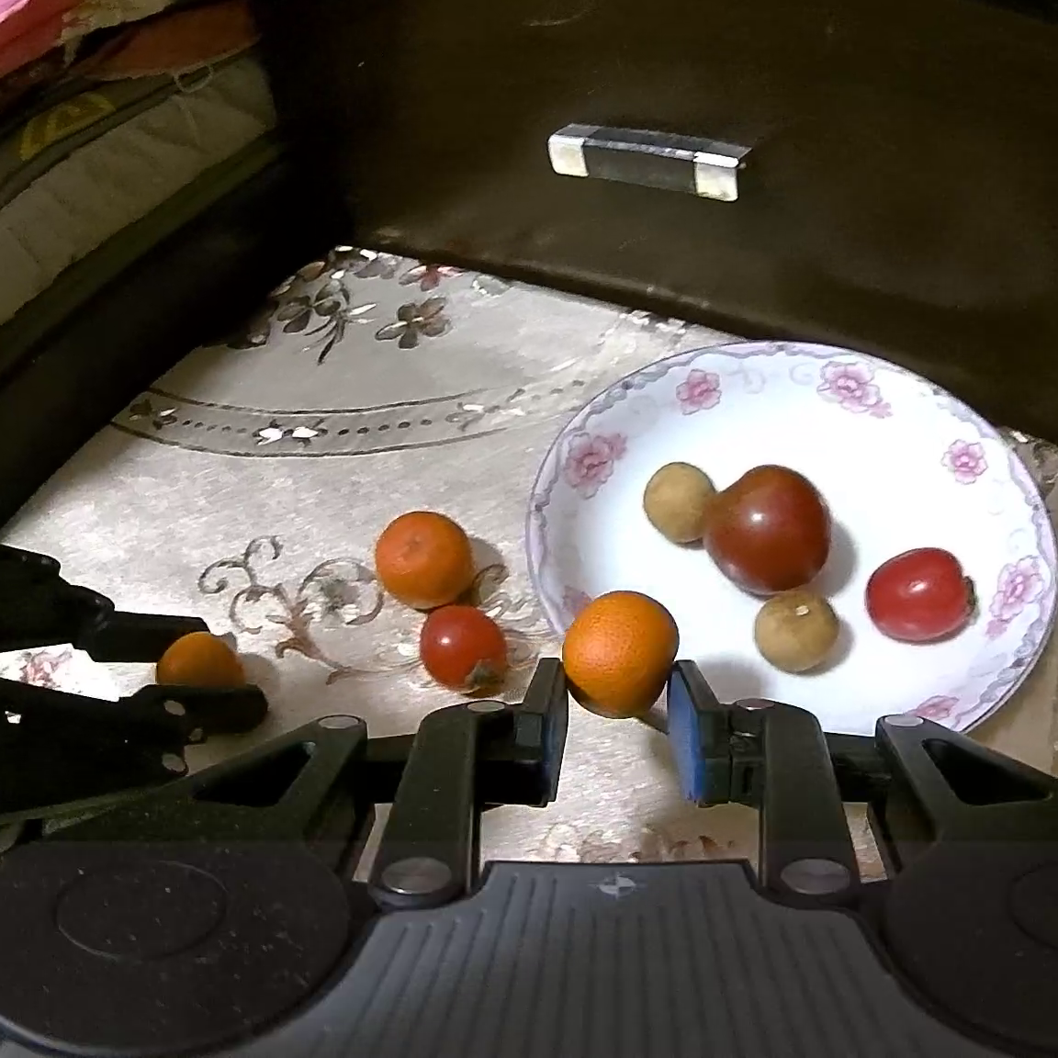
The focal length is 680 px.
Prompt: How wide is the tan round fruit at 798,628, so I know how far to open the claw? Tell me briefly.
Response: 2.5 cm or so.

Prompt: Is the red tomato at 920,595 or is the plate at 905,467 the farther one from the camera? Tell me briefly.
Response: the plate

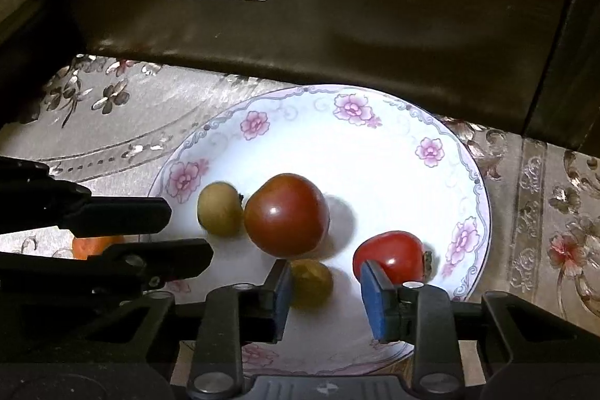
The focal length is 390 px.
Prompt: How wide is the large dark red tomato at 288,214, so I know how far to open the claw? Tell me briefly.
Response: 4.1 cm or so.

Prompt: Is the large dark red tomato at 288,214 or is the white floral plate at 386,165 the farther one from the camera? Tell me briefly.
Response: the white floral plate

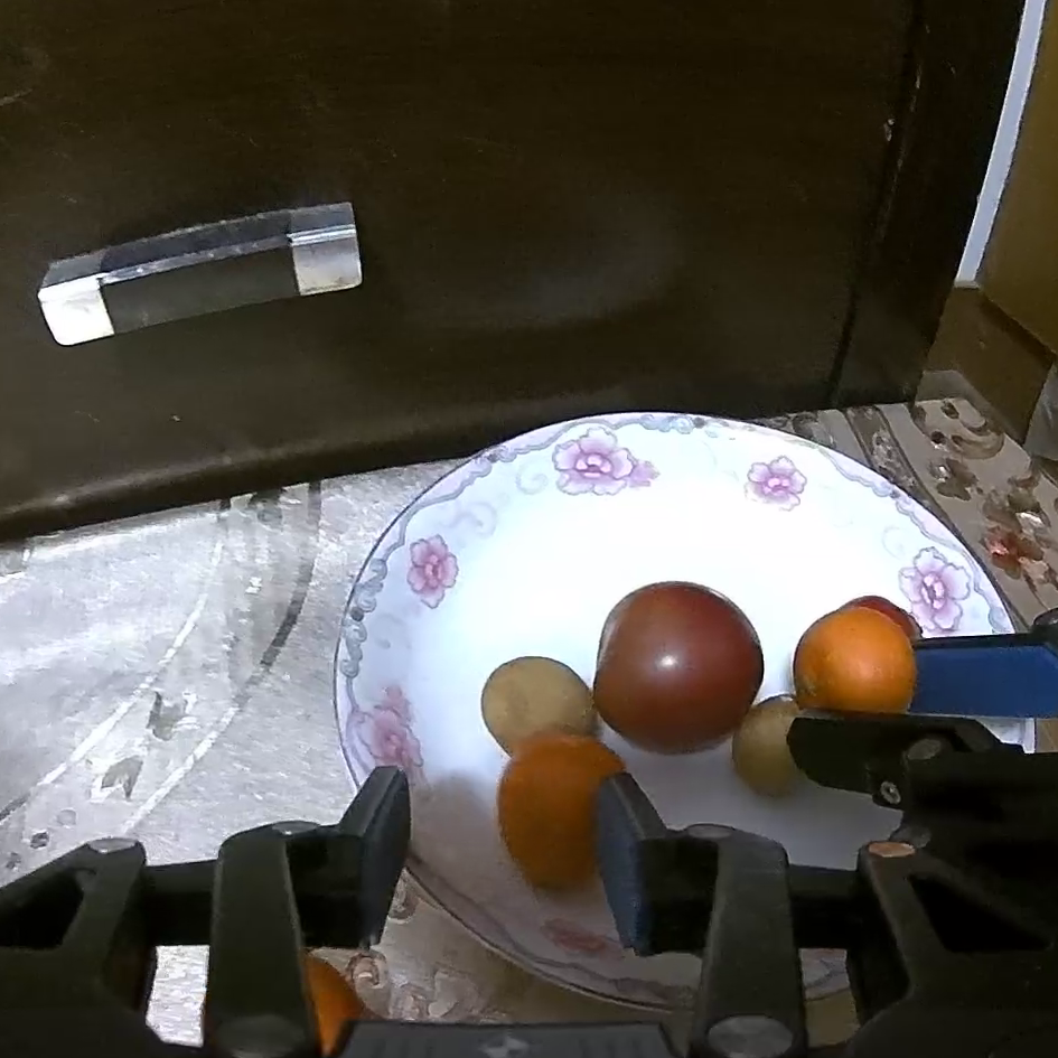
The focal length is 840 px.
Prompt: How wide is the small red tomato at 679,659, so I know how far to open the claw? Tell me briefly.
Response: 4.0 cm or so.

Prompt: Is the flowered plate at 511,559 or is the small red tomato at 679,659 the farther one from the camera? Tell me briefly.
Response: the flowered plate

